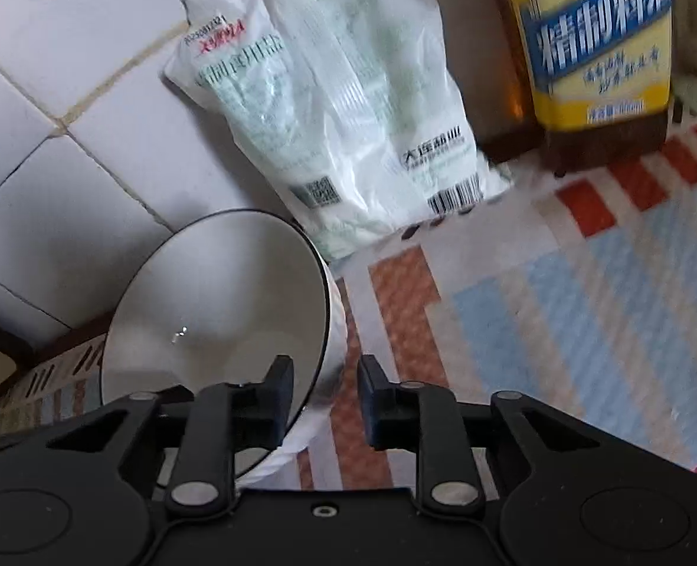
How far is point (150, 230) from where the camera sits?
0.819 feet

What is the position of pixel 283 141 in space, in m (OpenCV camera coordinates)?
(-0.026, -0.058, 0.172)

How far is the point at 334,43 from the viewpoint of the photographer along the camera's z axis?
15.8cm

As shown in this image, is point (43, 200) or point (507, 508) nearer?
point (507, 508)

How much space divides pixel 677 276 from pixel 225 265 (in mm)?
195

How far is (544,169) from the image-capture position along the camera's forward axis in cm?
20.2

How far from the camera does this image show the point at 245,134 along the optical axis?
0.573ft

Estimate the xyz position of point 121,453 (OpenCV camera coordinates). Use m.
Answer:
(-0.038, 0.029, 0.063)

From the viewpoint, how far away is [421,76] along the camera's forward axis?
16.3cm

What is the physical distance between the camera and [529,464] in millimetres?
64

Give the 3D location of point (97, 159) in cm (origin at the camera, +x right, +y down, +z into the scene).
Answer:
(-13.4, -6.6, 20.0)

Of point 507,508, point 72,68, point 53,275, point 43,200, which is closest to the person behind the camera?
point 507,508

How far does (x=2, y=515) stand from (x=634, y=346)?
19.3 centimetres

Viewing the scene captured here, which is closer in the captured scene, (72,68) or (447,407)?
(447,407)

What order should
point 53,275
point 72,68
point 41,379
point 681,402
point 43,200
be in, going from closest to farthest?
point 681,402, point 72,68, point 43,200, point 53,275, point 41,379

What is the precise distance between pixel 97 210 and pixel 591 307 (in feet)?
0.86

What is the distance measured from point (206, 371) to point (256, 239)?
60 mm

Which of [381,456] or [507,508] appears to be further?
[381,456]

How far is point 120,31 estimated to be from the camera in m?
0.15

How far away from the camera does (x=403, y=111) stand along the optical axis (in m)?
0.17

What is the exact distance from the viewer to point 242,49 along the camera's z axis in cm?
15.7

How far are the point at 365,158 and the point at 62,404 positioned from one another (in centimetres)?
27.6

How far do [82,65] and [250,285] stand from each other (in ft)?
0.43
